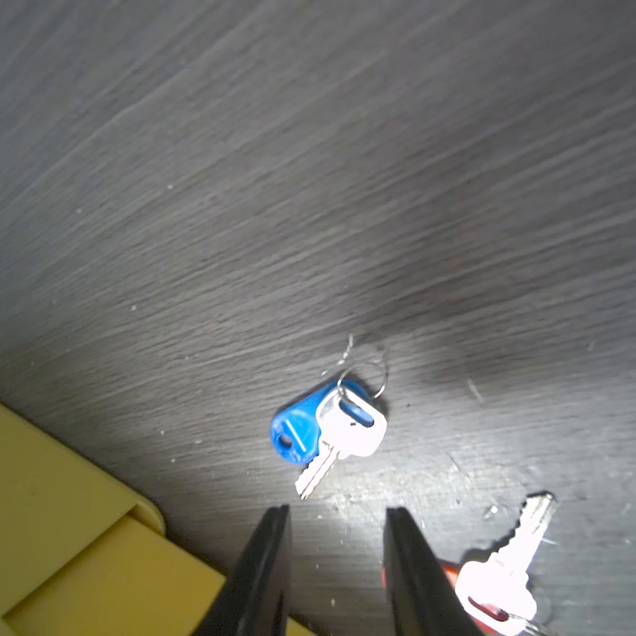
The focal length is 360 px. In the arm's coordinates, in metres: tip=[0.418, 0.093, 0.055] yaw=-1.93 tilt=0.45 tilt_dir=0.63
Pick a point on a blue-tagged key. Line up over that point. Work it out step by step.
Blue-tagged key: at (293, 427)
Going straight down, the gripper lands at: (389, 442)
Offset right in the picture ≈ -0.038 m
Offset up in the picture ≈ 0.000 m
Picture right, in the arm's axes = (cos(yaw), sin(yaw)) = (cos(-1.93), sin(-1.93)) = (-0.352, -0.936)
Picture up, in the arm's axes = (-sin(yaw), cos(yaw)) = (0.936, -0.352)
Move = offset right × picture right + offset up × picture up = -0.038 × (-0.352, -0.936) + 0.000 × (0.936, -0.352) = (0.013, 0.036) m
Goal = tip + move = (0.418, 0.093) + (0.013, 0.036) = (0.431, 0.129) m
Length of the move = √(0.013² + 0.036²) = 0.038 m
Lined up before moving (within 0.02 m)? 0.038 ≥ 0.02, so no
